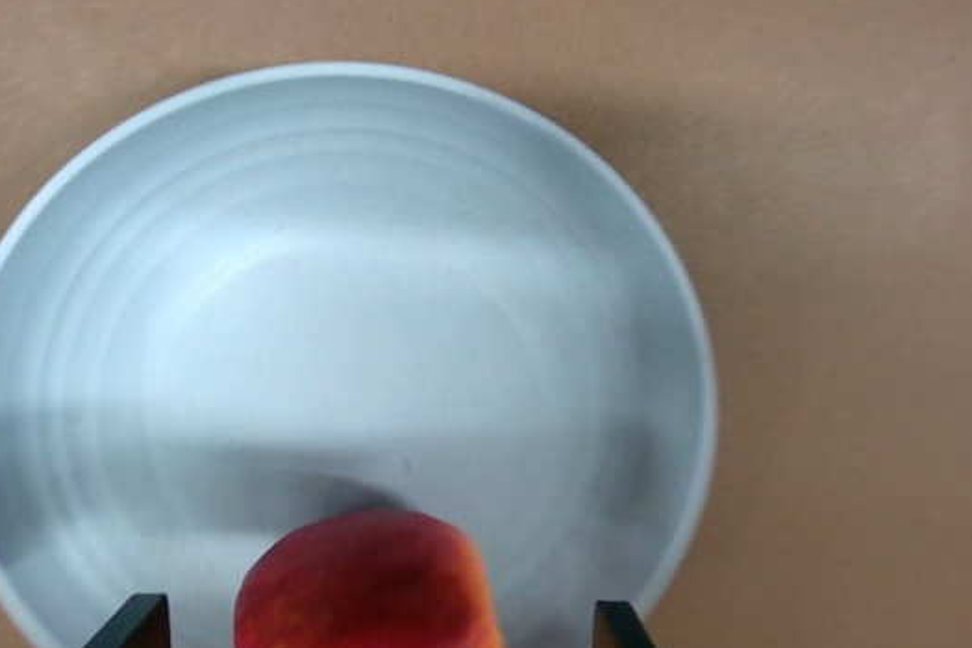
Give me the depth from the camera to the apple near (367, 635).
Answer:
6.3 inches.
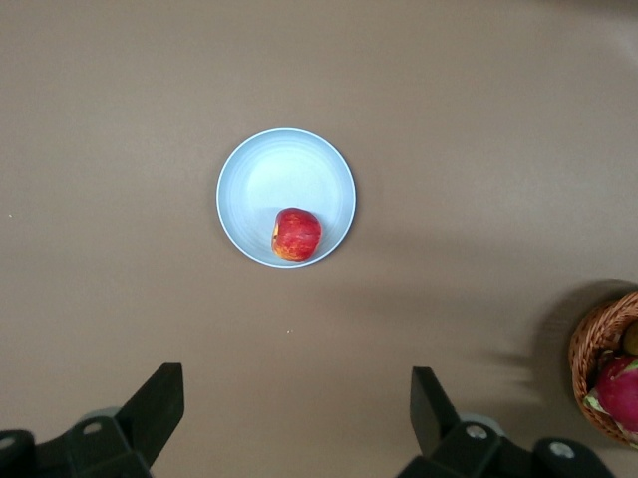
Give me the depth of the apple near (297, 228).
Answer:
19.9 inches.
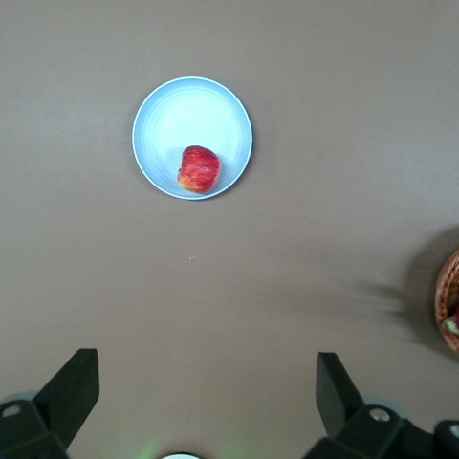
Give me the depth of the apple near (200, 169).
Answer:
22.3 inches.
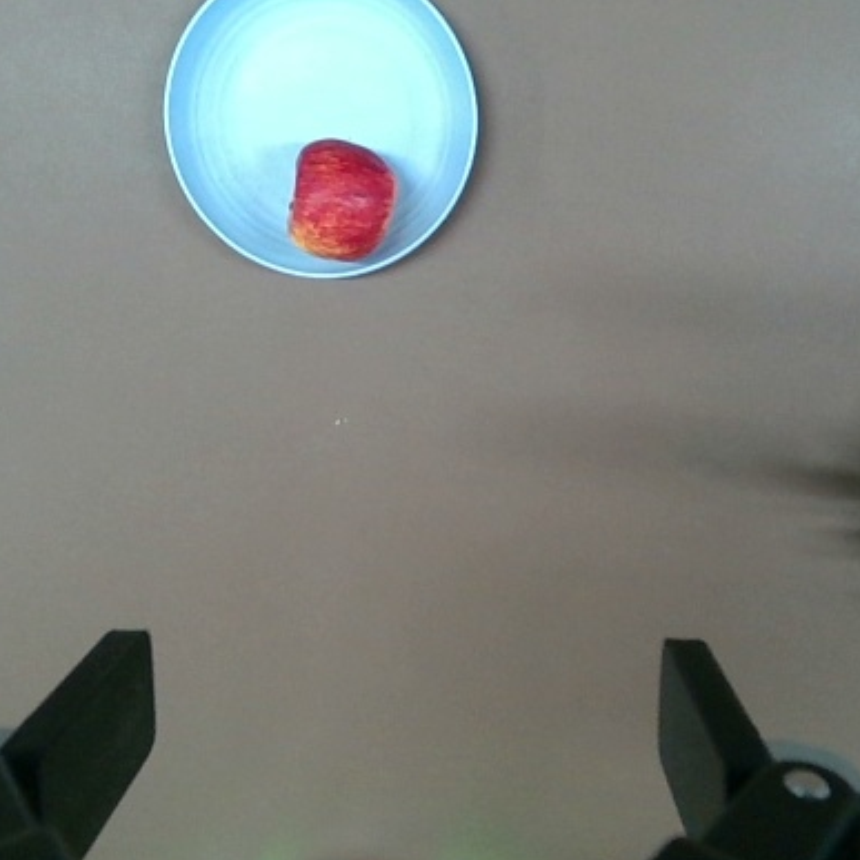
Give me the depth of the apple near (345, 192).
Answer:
19.8 inches.
